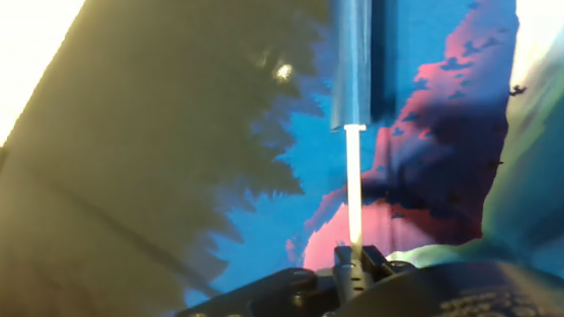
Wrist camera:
### Along the viewing direction, how far away is the point at <114, 85>?
That's 0.500 meters.

### Distance of the point at <514, 201> from the lens?
0.482 meters from the camera.

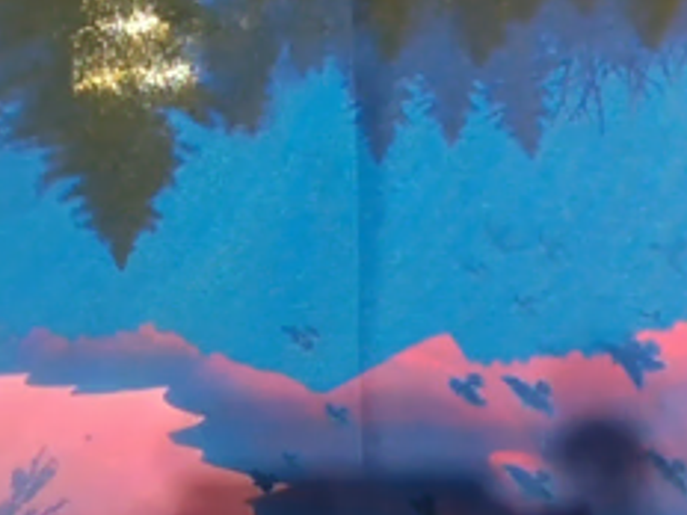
### Along the viewing direction, how far away is the point at <564, 1>?
That's 0.435 meters.

### Distance of the point at <116, 143> from the lens?
0.419 meters from the camera.

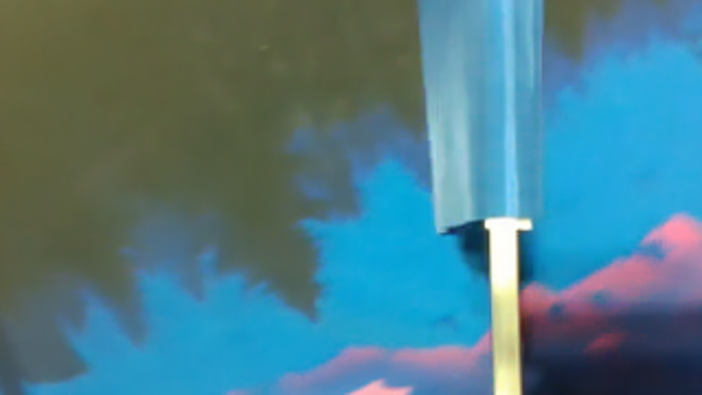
### Along the viewing direction, how far away is the point at <273, 34>?
That's 0.486 meters.

### Distance of the point at <536, 385> from the lens?
0.484 meters from the camera.

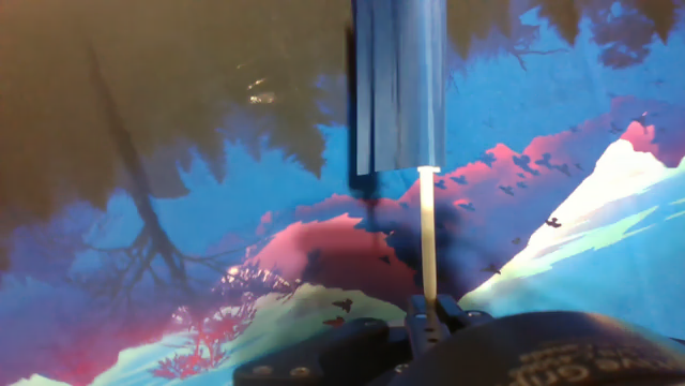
### Along the viewing direction, how far away is the point at <461, 39>?
That's 0.460 meters.

### Distance of the point at <279, 188> from the lens?
0.452 meters from the camera.

